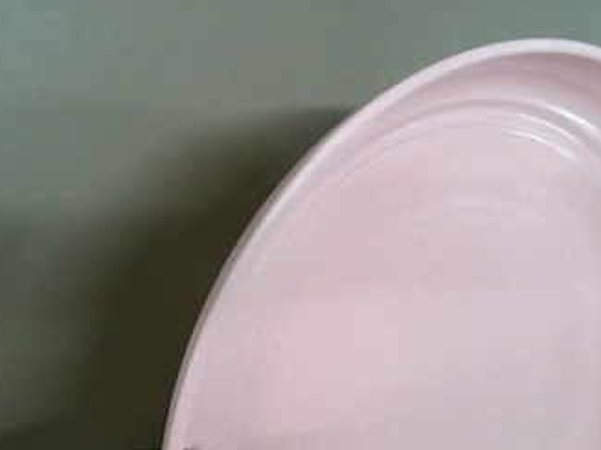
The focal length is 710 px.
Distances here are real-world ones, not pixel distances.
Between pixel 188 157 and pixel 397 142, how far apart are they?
0.07m

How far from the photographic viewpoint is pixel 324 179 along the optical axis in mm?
161

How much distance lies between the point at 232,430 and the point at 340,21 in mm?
137

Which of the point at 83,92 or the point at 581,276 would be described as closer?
the point at 83,92

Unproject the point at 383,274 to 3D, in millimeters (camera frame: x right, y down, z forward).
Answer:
(20, 12, 182)

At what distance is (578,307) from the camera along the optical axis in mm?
218

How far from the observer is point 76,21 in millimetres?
186

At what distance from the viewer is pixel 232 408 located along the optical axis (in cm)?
16.0

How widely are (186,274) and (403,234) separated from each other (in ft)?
0.22

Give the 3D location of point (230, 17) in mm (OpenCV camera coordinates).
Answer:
(-21, -62, 212)

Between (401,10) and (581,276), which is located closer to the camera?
(581,276)

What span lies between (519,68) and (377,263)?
5.7 cm

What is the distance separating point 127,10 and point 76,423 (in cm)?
11.8

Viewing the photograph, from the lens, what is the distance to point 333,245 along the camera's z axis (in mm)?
172

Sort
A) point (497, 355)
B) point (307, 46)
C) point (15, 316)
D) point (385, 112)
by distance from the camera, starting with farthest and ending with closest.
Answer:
point (307, 46), point (497, 355), point (15, 316), point (385, 112)

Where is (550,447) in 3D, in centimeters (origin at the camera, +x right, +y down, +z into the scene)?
(7.4, 6.6, 22.1)

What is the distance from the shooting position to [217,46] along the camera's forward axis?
0.21 metres

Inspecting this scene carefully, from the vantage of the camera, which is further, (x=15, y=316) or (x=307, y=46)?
(x=307, y=46)

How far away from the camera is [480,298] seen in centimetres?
20.1

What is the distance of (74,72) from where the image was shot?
18.8 cm

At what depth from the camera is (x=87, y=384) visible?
0.20 metres

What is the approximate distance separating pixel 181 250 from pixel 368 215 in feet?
0.21

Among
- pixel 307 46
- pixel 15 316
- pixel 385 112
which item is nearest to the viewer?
pixel 385 112
